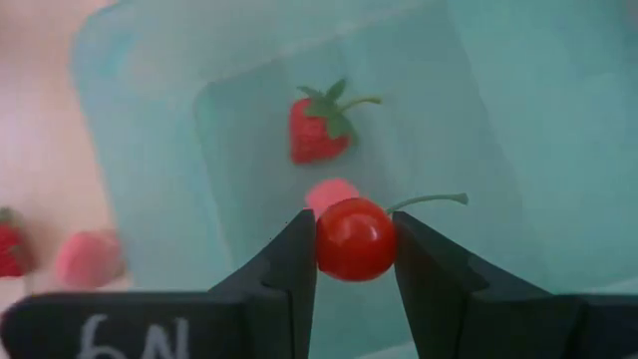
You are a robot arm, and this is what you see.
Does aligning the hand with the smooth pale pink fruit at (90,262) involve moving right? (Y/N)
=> N.
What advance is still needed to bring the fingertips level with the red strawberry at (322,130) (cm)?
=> 5.3
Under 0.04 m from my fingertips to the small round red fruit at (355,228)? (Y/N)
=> Y.
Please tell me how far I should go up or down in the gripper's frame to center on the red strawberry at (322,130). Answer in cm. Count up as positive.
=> 2.4
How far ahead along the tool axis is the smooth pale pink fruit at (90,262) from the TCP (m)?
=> 0.043
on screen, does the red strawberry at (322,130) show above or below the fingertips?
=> Above.
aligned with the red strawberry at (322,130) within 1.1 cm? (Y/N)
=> N.
